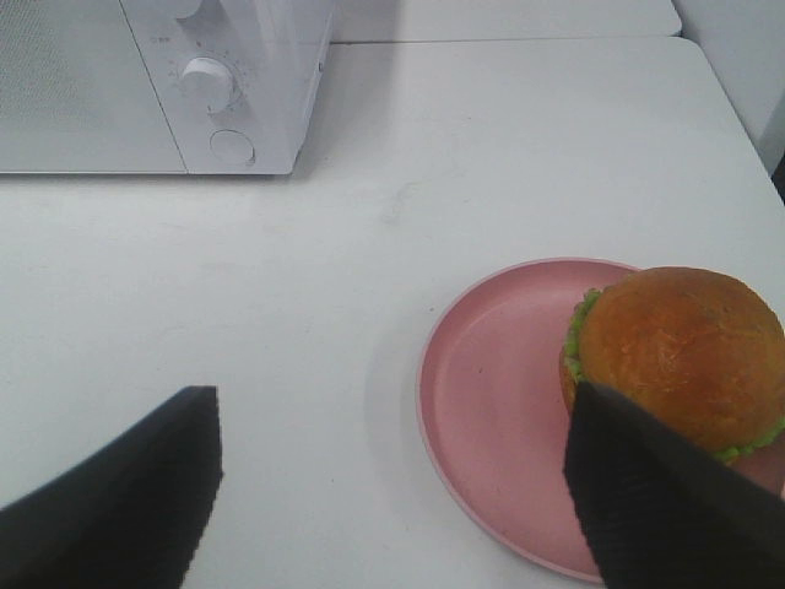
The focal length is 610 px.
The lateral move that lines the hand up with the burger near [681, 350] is 0.142 m right.
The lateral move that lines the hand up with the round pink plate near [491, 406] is 0.068 m right.
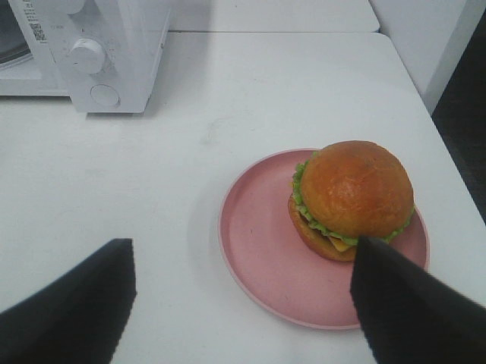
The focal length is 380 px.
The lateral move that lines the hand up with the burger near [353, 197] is 0.100 m right.
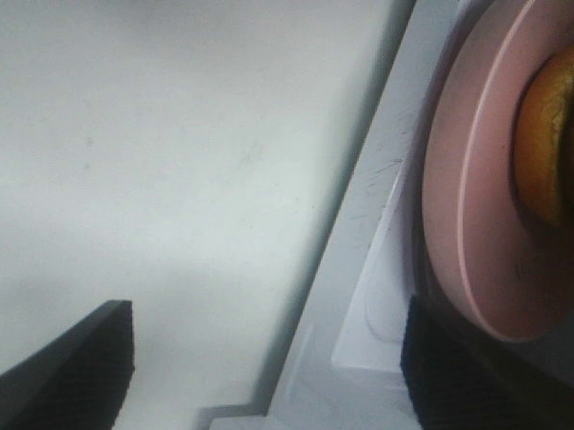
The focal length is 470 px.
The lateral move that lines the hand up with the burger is 0.155 m right.
